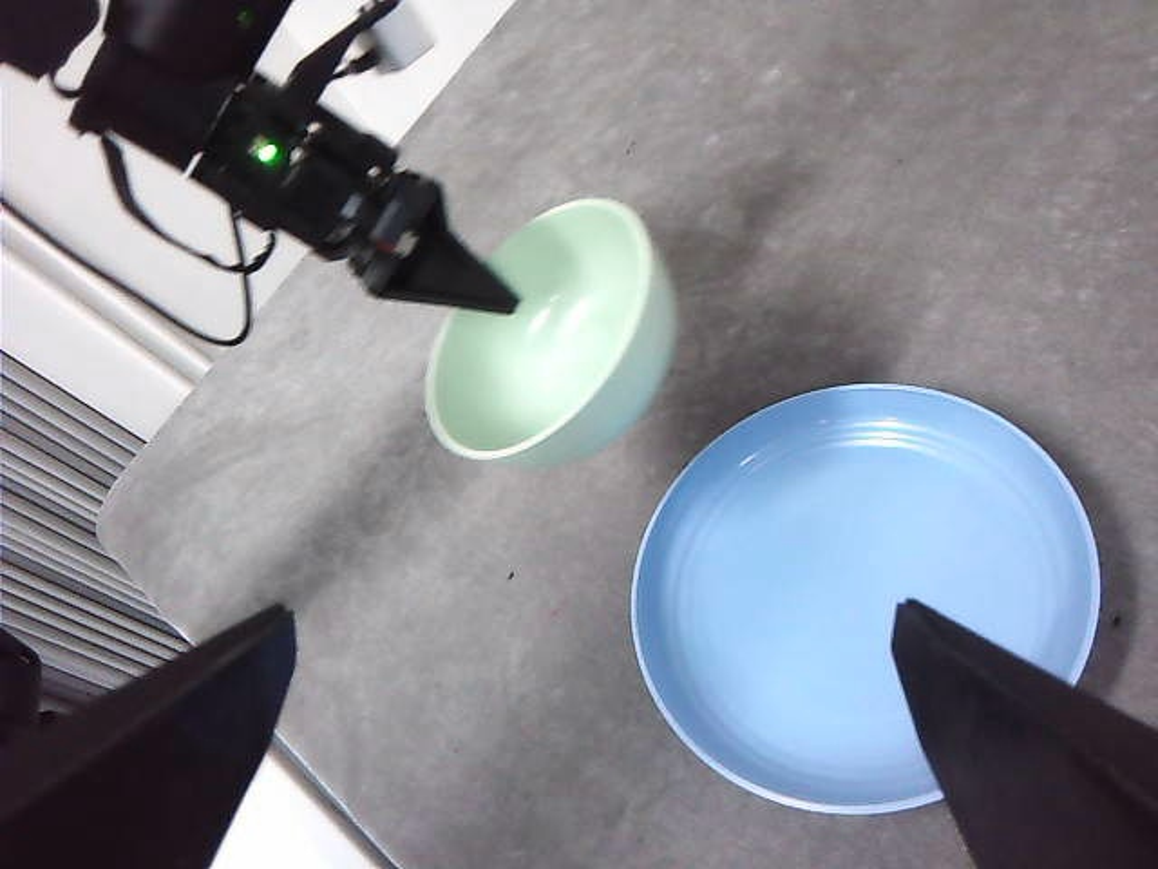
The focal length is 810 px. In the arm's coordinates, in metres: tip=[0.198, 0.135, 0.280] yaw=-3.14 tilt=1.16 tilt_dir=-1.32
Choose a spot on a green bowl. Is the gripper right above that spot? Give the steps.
Green bowl: pixel (552, 344)
Where the gripper would land: below the image
Error right in the image ≈ -0.113 m
Error up in the image ≈ 0.270 m
Image right, in the arm's axes = (cos(yaw), sin(yaw)) = (cos(-3.14), sin(-3.14)) = (-1.000, -0.002)
Image up, in the arm's axes = (-sin(yaw), cos(yaw)) = (0.002, -1.000)
Move = error right · image right + error up · image up = -0.113 · (-1.000, -0.002) + 0.270 · (0.002, -1.000) = (0.114, -0.270) m
Goal = tip + move = (0.198, 0.135) + (0.114, -0.270) = (0.312, -0.135) m
Distance to move = √(0.114² + (-0.270)²) = 0.293 m
Lined up (within 0.02 m)? 0.293 ≥ 0.02, so no
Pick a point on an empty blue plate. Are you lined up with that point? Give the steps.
Empty blue plate: pixel (869, 591)
Where the gripper would land: below the image
Error right in the image ≈ 0.004 m
Error up in the image ≈ 0.132 m
Image right, in the arm's axes = (cos(yaw), sin(yaw)) = (cos(-3.14), sin(-3.14)) = (-1.000, -0.002)
Image up, in the arm's axes = (-sin(yaw), cos(yaw)) = (0.002, -1.000)
Move = error right · image right + error up · image up = 0.004 · (-1.000, -0.002) + 0.132 · (0.002, -1.000) = (-0.004, -0.132) m
Goal = tip + move = (0.198, 0.135) + (-0.004, -0.132) = (0.194, 0.003) m
Distance to move = √((-0.004)² + (-0.132)²) = 0.132 m
Lined up (within 0.02 m)? 0.132 ≥ 0.02, so no
